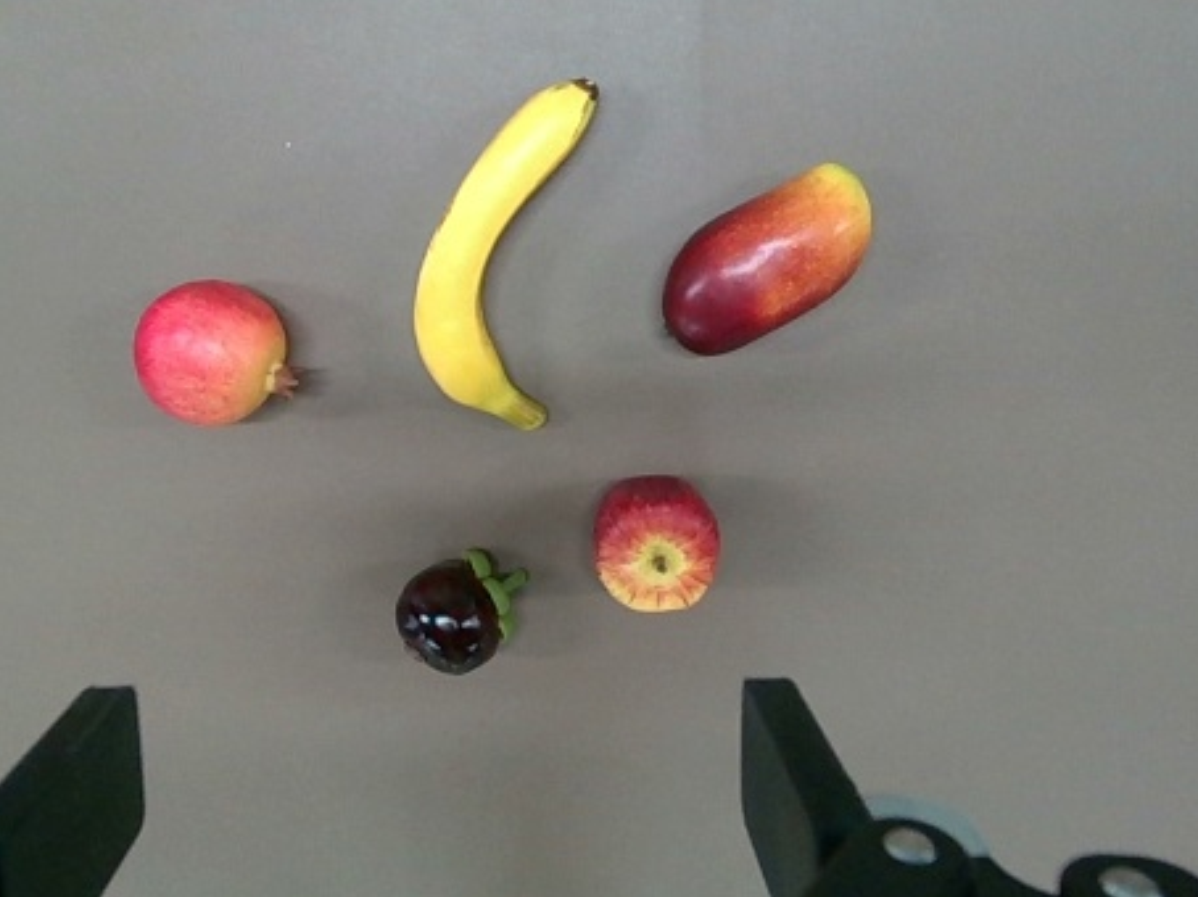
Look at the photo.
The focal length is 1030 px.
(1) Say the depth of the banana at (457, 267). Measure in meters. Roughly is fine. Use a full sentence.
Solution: In camera coordinates, the banana at (457, 267) has a depth of 0.53 m.
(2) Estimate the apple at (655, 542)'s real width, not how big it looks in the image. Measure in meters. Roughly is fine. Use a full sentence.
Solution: The real width of the apple at (655, 542) is roughly 0.06 m.
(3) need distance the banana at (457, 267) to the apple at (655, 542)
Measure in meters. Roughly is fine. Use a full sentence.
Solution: The vector from the banana at (457, 267) to the apple at (655, 542) has a length of 0.17 m.
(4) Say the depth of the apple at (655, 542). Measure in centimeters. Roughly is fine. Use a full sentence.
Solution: From where the picture was taken, the apple at (655, 542) is about 52 cm away.
